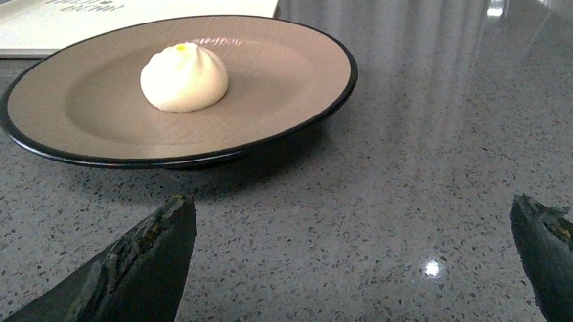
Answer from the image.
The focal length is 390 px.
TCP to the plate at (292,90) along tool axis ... 18.1 cm.
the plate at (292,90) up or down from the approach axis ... Down.
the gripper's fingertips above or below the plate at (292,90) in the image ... Below.
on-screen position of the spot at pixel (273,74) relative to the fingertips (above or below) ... Above.
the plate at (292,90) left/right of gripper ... Left.
